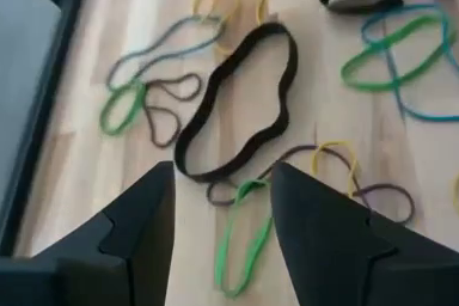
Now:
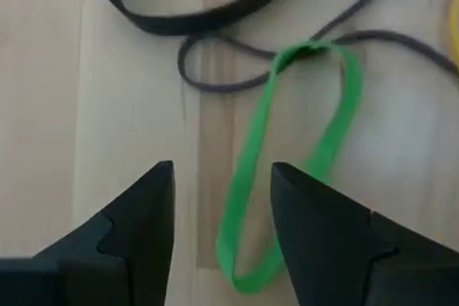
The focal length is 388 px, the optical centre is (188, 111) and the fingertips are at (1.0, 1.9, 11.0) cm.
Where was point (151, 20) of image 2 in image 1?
[197, 175]
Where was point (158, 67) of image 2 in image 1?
[199, 197]
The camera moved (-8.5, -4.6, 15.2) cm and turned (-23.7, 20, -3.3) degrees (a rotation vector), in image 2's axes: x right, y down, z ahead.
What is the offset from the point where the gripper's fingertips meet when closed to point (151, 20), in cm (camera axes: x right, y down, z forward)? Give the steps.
Match in image 1: (197, 175)
Lens distortion: small
Without the rotation = (197, 175) rotated by (23.7, -20, 3.3) degrees = (55, 5)
Disparity in x = 55 - 151 = -96 px
Pixels from centre = 55 - 188 = -133 px
Depth = (focal length × move right - pixels from centre × move ahead) / disparity = (388 × (-8.5) - (-133) × 15.2) / (-96) = (-3298 - (-2021.6)) / (-96) = -1276.4 / (-96) = 13.3 cm
Right of the camera = (x - centre x) × depth / focal length = (151 - 188) × 13.3 / 388 = -1.3 cm
Down from the camera = (y - centre y) × depth / focal length = (20 - 111) × 13.3 / 388 = -3.1 cm
From the fingertips = (right, down, depth) - fingertips = (-1.3, -3.1, 13.3) - (1.0, 1.9, 11.0) = (-2.3, -5.0, 2.3) cm
If I closed now, would that point be between the fingertips? no
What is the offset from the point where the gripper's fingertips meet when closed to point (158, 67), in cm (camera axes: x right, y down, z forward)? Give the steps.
Match in image 1: (199, 197)
Lens distortion: small
Without the rotation = (199, 197) rotated by (23.7, -20, 3.3) degrees = (57, 29)
Disparity in x = 57 - 158 = -101 px
Pixels from centre = 57 - 188 = -131 px
Depth = (focal length × move right - pixels from centre × move ahead) / disparity = (388 × (-8.5) - (-131) × 15.2) / (-101) = (-3298 - (-1991.2)) / (-101) = -1306.8 / (-101) = 12.9 cm
Right of the camera = (x - centre x) × depth / focal length = (158 - 188) × 12.9 / 388 = -1.0 cm
Down from the camera = (y - centre y) × depth / focal length = (67 - 111) × 12.9 / 388 = -1.5 cm
From the fingertips = (right, down, depth) - fingertips = (-1.0, -1.5, 12.9) - (1.0, 1.9, 11.0) = (-2.0, -3.4, 1.9) cm
If I closed now, would that point be between the fingertips? no
